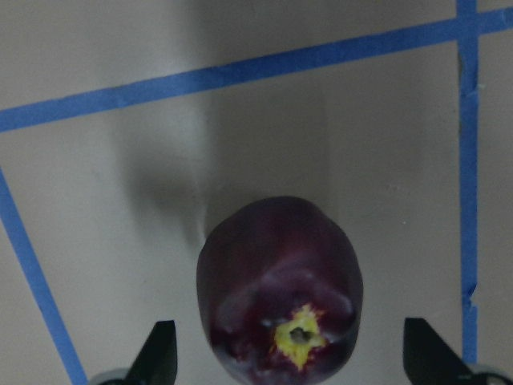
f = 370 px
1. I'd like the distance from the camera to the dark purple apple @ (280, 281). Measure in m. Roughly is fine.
0.13
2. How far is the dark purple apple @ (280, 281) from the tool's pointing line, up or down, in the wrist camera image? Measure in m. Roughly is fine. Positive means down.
-0.03
